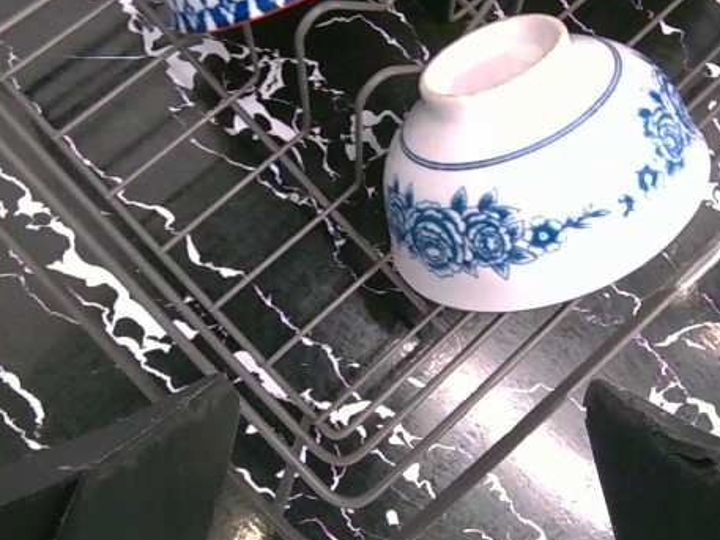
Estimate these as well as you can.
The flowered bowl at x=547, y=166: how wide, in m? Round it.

0.10

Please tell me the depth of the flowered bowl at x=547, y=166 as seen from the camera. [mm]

174

